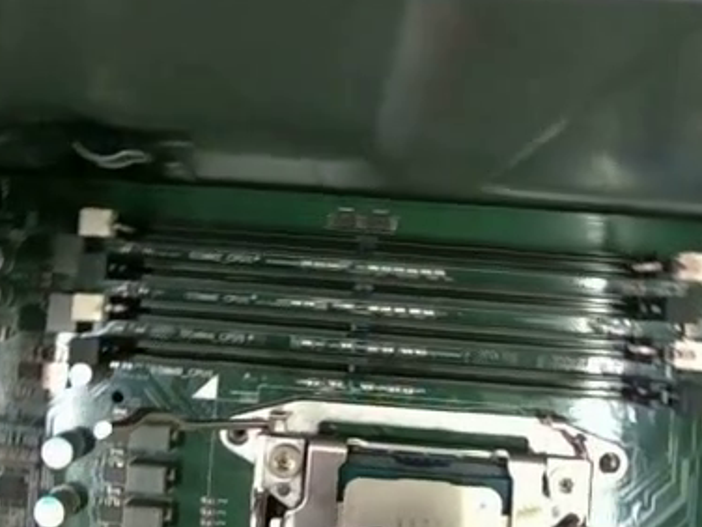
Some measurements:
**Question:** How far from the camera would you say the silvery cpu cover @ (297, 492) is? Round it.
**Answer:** In this image, the depth of the silvery cpu cover @ (297, 492) is roughly 0.18 metres.

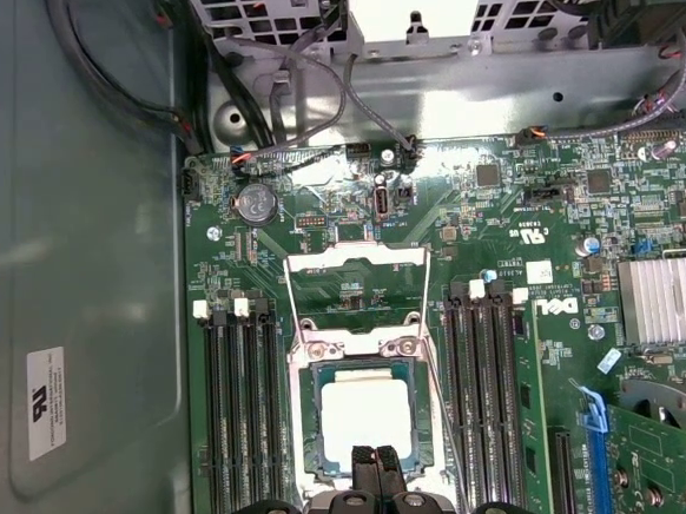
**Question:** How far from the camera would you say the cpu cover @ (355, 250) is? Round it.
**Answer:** In this image, the depth of the cpu cover @ (355, 250) is roughly 0.24 metres.

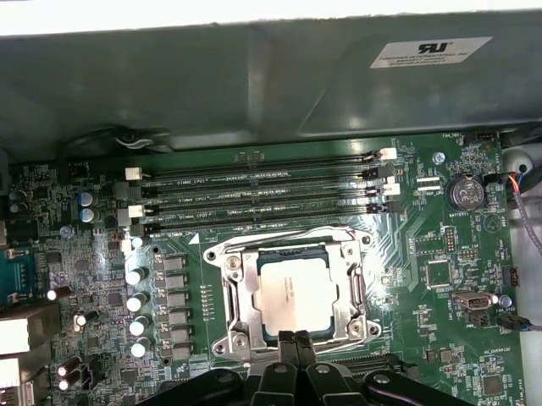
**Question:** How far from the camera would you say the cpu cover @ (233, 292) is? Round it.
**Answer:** In this image, the depth of the cpu cover @ (233, 292) is roughly 0.20 metres.

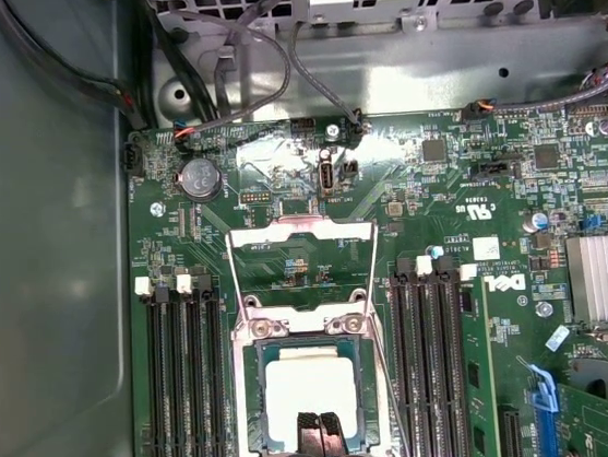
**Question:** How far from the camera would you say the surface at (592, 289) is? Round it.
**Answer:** In this image, the depth of the surface at (592, 289) is roughly 0.21 metres.

